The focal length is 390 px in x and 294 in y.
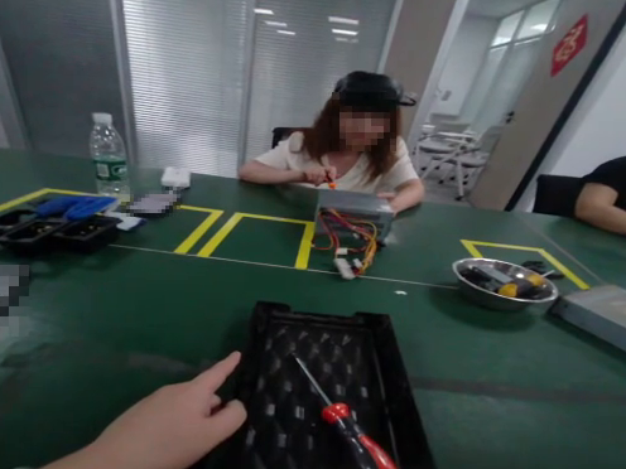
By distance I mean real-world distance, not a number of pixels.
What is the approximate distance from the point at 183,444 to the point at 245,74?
3.24 m

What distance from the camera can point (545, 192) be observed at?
1.64 metres

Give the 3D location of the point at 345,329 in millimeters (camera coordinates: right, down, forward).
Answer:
(43, 169, 506)

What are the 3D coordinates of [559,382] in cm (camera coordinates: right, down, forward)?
(30.3, 24.3, 46.5)

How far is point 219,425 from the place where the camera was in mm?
285

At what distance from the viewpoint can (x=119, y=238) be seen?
0.72 meters

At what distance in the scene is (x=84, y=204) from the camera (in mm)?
738

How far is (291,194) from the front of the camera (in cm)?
124.9

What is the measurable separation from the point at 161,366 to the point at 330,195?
1.998 feet

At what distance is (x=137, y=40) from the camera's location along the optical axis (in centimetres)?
309.3

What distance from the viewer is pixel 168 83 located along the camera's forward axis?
133.44 inches

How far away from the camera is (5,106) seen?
3.87 meters

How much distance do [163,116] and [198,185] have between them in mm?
2626

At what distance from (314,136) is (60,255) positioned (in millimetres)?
846

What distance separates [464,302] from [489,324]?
0.06 m

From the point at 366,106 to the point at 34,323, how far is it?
0.97 meters

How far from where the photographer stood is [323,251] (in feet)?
2.50

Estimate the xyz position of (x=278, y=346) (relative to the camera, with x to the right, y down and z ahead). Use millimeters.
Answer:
(-42, 183, 461)
